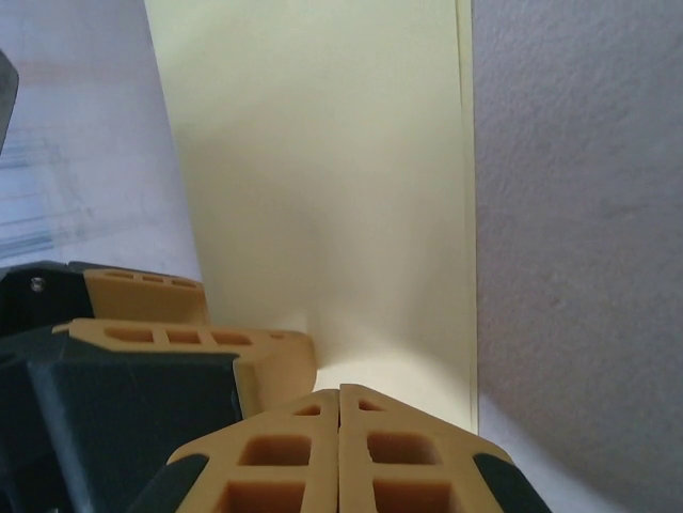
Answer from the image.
Measured from the camera, the farther of the surface at [618, 381] and the surface at [90, 80] is the surface at [90, 80].
The camera sees the surface at [75, 395] at a depth of 80 millimeters.
distance from the surface at [520, 314] to the surface at [430, 25] is roughly 57 millimeters
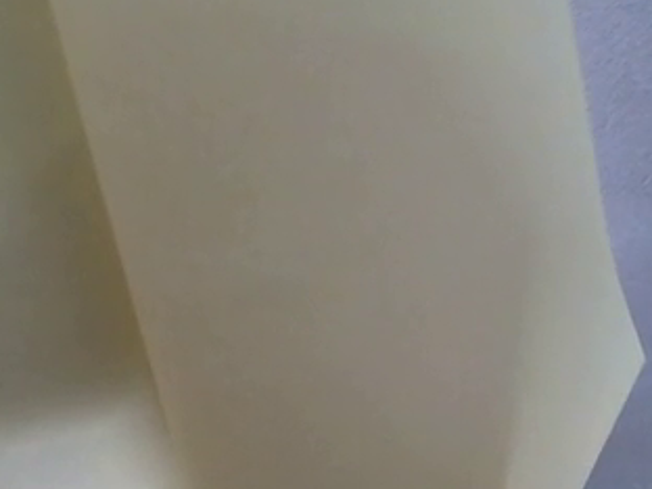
Measured from the camera, the farther of the surface at [289, 391] and the surface at [19, 49] is the surface at [289, 391].
The camera sees the surface at [331, 76] at a depth of 86 millimeters.
distance from the surface at [228, 222] to the surface at [260, 86] is roughly 14 millimeters
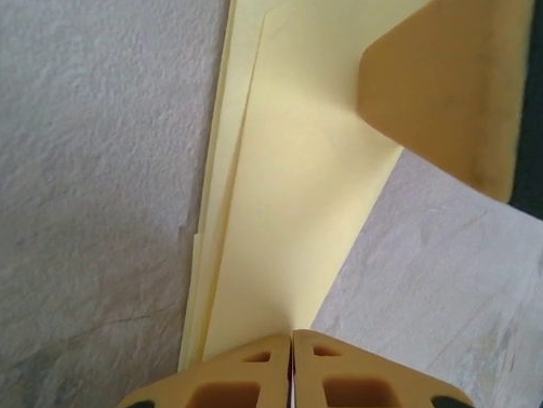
The camera sees the surface at [51, 170] at a depth of 63 millimeters.
distance from the surface at [389, 117] to the surface at [57, 326] is roughly 68 millimeters
